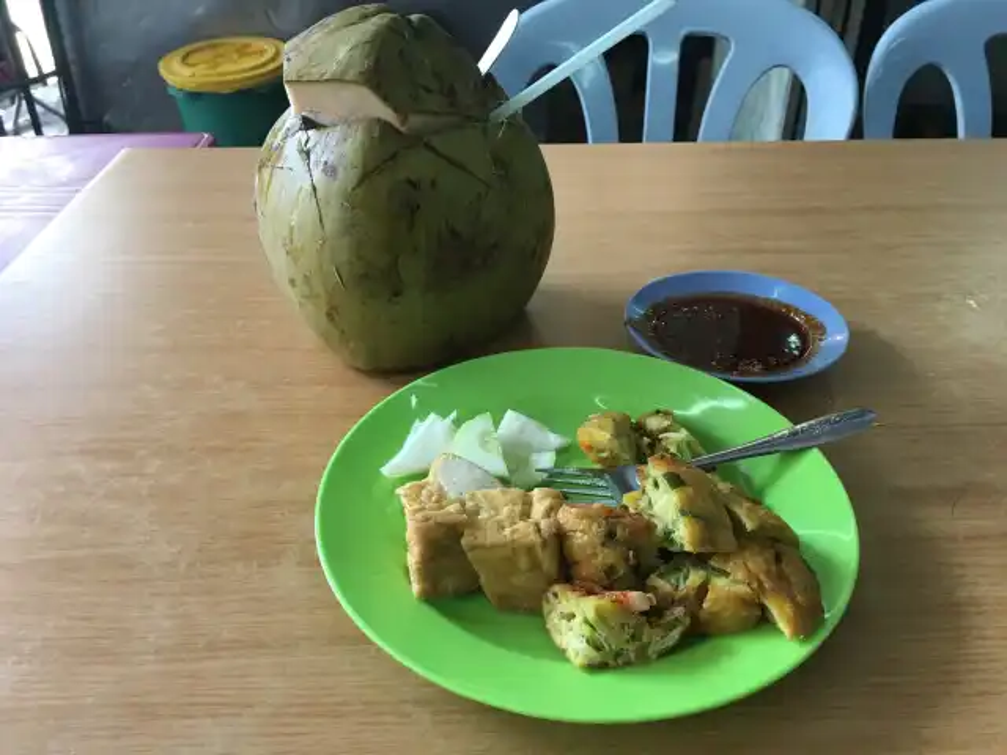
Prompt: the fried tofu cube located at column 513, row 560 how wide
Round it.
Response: 4 cm.

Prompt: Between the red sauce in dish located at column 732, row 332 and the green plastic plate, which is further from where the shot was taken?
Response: The red sauce in dish.

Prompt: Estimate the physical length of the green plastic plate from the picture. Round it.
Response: 22 cm.

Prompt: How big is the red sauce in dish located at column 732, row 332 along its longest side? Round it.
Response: 10 cm.

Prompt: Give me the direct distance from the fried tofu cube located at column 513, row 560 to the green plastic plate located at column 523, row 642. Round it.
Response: 3 cm.

